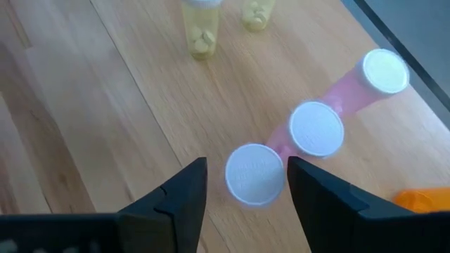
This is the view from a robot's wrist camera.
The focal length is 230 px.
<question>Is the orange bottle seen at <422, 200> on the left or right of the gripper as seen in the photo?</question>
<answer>right</answer>
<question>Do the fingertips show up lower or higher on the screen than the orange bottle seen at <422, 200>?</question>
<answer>higher</answer>
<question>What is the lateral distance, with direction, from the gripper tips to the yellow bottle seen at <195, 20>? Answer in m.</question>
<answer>left: 0.032 meters</answer>
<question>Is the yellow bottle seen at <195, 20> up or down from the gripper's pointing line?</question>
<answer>up</answer>
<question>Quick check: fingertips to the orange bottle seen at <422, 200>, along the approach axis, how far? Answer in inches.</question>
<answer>1.1 inches</answer>
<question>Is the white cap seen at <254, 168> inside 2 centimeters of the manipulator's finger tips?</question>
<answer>yes</answer>
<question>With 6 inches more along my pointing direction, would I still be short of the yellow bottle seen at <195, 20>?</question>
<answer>no</answer>
